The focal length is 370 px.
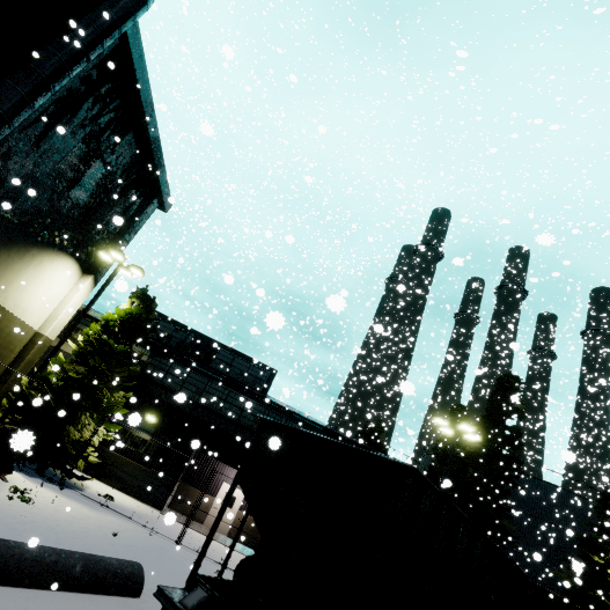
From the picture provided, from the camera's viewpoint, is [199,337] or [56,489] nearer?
[56,489]

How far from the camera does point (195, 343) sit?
25839mm

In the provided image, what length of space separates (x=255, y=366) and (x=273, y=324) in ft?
78.1

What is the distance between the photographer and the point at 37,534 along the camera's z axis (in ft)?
30.2

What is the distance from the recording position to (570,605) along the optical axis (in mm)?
14277

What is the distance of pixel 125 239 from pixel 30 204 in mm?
6990

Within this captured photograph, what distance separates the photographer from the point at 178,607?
16.3 feet

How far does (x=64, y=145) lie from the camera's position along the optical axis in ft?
47.3

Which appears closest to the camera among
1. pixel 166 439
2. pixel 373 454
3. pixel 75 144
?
pixel 373 454

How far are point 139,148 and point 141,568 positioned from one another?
1839 centimetres

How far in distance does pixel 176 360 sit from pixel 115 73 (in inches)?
581

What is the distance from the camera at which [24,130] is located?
40.8 feet

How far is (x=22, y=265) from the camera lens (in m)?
15.1

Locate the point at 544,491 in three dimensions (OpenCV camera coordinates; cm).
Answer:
(2028, 1594, 3220)

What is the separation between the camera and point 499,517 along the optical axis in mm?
29293

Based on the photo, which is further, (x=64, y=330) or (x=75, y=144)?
(x=64, y=330)

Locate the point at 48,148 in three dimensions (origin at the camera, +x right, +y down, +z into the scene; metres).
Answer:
(-9.79, -5.90, 13.73)

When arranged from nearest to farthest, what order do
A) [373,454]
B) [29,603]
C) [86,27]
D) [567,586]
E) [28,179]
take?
1. [373,454]
2. [29,603]
3. [567,586]
4. [86,27]
5. [28,179]

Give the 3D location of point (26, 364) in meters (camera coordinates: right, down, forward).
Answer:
(-13.66, 2.91, 17.42)

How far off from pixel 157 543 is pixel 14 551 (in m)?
7.97

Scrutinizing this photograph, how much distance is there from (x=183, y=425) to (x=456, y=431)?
14896mm

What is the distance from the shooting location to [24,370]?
17563 mm

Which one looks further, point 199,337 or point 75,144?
point 199,337
